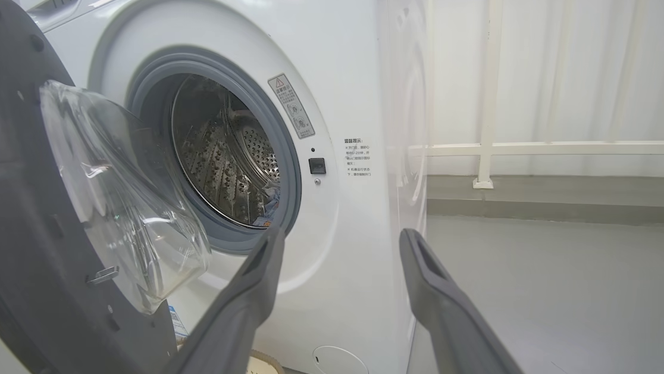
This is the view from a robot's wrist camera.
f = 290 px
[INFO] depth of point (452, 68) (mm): 1202
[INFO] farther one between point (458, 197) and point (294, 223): point (458, 197)
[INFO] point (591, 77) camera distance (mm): 1043
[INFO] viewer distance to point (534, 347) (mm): 580
